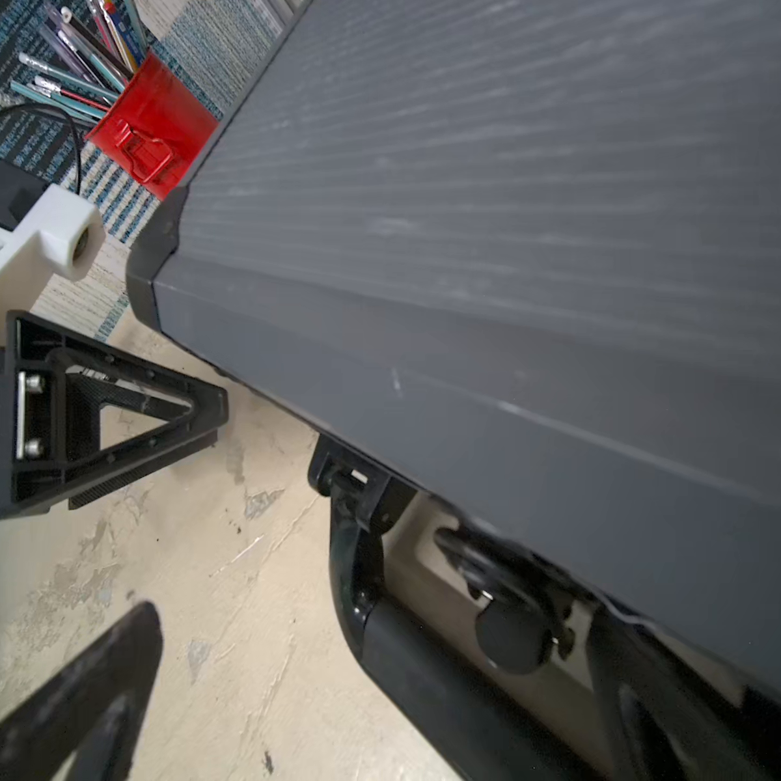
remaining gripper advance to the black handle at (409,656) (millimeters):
23
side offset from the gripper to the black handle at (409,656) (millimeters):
right: 9
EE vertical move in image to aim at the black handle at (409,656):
down
